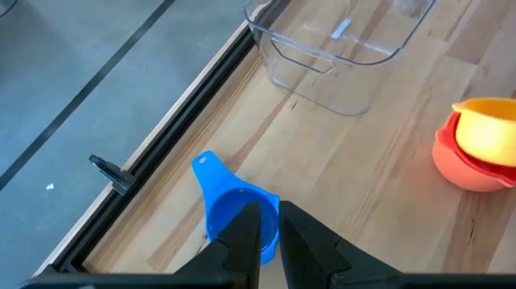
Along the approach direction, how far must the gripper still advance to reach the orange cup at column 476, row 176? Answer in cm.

15 cm

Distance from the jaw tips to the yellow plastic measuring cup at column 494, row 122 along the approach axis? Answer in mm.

133 mm

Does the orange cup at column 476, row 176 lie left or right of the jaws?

right

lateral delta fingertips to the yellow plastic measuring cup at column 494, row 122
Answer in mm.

188 mm right

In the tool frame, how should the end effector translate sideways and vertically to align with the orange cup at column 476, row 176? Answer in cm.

20 cm right, then 4 cm down

